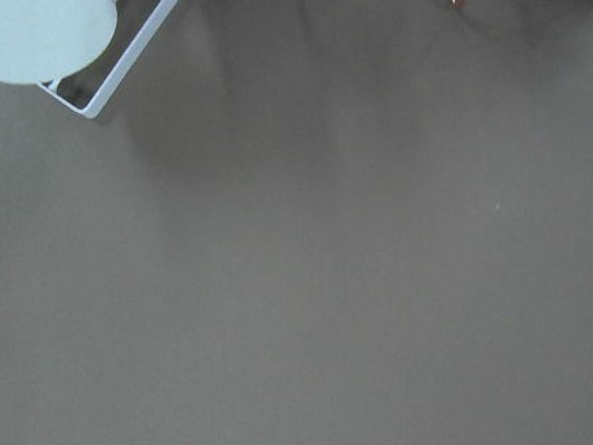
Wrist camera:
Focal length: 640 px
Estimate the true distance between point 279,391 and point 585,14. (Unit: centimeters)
Roughly 27.8 centimeters.

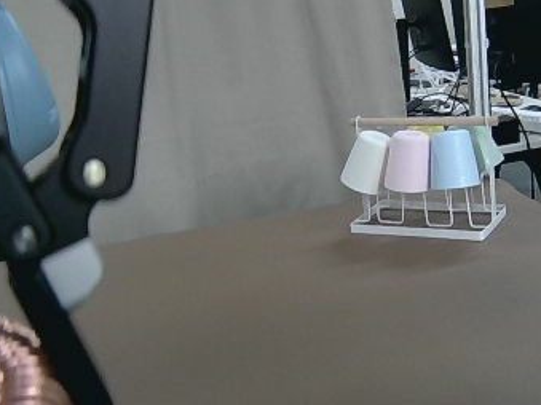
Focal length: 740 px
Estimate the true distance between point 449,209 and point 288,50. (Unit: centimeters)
Roughly 85.1 centimeters.

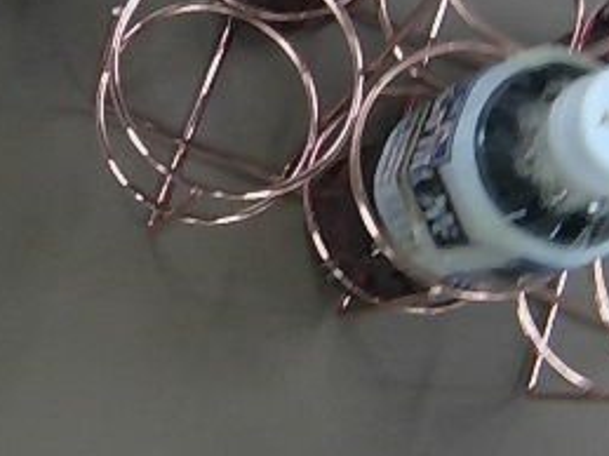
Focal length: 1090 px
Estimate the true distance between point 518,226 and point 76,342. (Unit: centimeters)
Roughly 20.4 centimeters.

